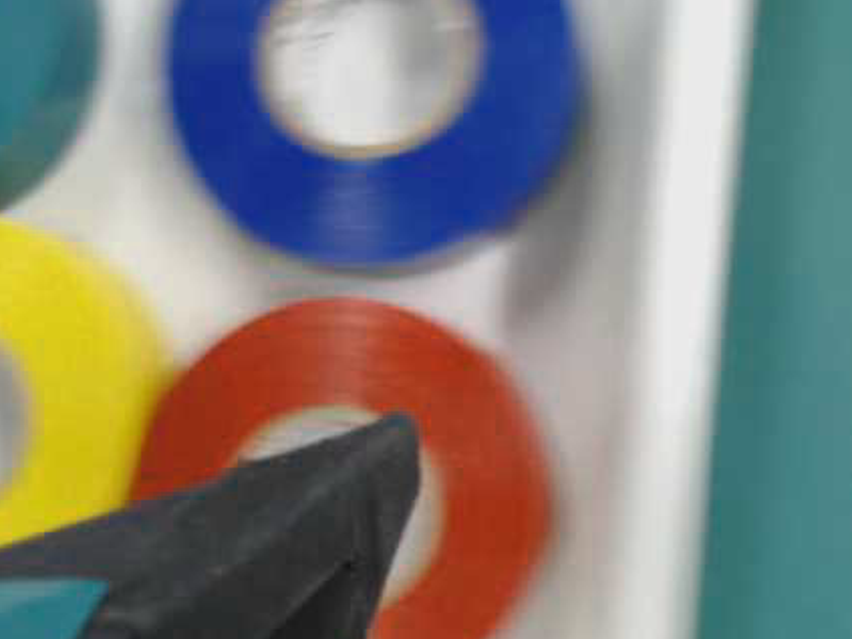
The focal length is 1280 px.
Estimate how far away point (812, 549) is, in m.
0.234
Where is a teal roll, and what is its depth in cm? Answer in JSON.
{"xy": [41, 29], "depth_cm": 23.0}
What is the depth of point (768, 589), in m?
0.234
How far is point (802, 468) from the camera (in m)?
0.234
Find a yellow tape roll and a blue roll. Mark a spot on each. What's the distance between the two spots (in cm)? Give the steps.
Yellow tape roll: at (63, 321), depth ≈ 22.8 cm
Blue roll: at (335, 206), depth ≈ 22.5 cm
Gap across the image ≈ 5.3 cm
Depth gap = 22.8 - 22.5 = 0.3 cm
Straight-line distance = √(gap across the image² + depth gap²) = √(5.3² + 0.3²) = 5.3 cm
